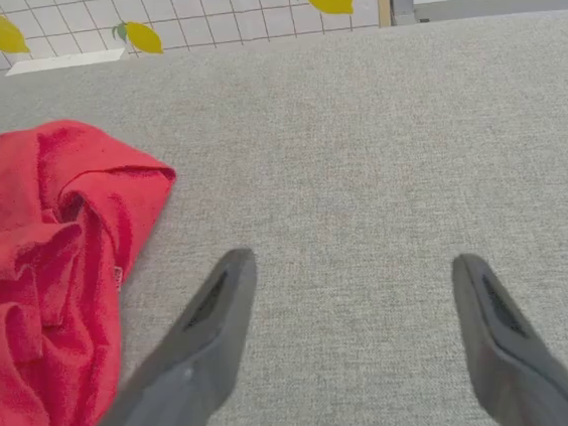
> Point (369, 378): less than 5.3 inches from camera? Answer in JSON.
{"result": false}
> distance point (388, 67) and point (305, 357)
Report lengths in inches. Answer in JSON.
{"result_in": 8}
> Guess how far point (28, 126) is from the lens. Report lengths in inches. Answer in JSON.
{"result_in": 13}
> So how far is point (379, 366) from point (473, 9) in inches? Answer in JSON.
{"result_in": 40}
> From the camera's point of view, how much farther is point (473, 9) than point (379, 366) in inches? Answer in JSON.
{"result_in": 33}
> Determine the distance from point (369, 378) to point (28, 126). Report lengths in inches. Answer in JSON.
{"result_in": 11}
